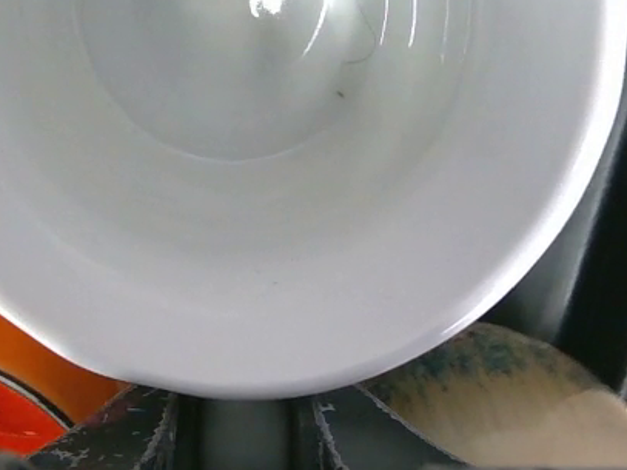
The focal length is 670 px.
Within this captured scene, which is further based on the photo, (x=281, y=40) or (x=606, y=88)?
(x=281, y=40)

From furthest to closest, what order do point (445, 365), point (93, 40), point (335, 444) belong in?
point (445, 365)
point (93, 40)
point (335, 444)

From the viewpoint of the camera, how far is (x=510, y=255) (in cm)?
9.3

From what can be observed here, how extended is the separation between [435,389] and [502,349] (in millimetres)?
24

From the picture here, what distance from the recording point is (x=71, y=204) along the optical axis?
11.0 cm

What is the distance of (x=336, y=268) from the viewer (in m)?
0.110

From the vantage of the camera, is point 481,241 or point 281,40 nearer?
point 481,241

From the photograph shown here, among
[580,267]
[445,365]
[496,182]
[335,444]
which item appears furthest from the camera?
[580,267]

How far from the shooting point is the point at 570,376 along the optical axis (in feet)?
0.576

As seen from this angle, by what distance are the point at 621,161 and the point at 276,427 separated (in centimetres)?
14.5

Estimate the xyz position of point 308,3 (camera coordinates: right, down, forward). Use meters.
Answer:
(-0.001, -0.052, 0.149)

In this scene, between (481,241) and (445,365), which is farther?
(445,365)

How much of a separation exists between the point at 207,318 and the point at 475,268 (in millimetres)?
41

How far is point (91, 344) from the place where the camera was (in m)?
0.094

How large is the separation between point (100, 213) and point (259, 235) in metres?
0.029

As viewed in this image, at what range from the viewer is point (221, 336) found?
102mm

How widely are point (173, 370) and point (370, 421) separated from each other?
0.097 ft

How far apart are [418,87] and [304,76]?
0.032 m

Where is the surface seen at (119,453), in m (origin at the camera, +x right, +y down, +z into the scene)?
(-0.022, 0.025, 0.074)

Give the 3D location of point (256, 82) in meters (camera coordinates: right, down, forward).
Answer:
(-0.013, -0.035, 0.151)

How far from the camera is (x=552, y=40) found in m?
0.095

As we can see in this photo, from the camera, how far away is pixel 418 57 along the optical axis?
0.132 m

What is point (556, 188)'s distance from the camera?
0.299 feet
